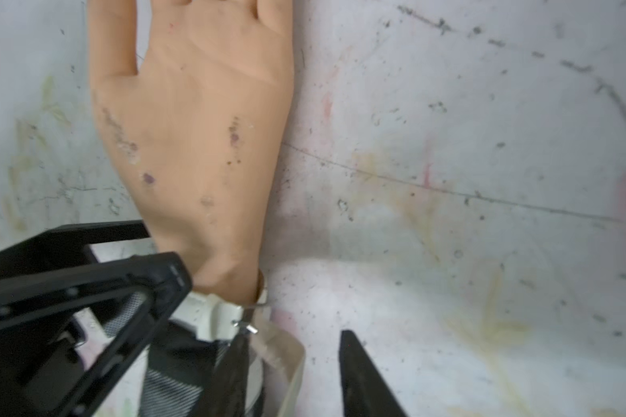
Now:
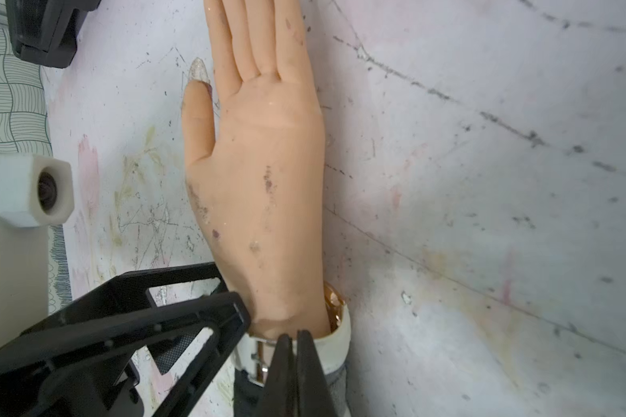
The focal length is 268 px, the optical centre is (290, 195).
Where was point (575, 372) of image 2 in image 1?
[480, 233]
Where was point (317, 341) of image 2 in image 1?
moved
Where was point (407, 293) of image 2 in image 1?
[343, 200]
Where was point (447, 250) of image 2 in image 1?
[376, 149]
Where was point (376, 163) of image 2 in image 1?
[307, 74]
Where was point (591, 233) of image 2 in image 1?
[488, 105]
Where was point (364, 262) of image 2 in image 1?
[301, 180]
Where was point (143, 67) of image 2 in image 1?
[29, 2]
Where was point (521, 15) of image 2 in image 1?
out of view
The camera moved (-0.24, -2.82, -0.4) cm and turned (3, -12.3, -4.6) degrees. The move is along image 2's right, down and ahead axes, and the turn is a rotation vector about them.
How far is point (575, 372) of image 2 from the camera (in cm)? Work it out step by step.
In image 1: (480, 233)
Lens distortion: small, but non-square pixels can throw off triangulation
Depth ≈ 8.4 cm
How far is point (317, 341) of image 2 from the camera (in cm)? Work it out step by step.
In image 1: it moved, so can't triangulate
Depth ≈ 11.1 cm
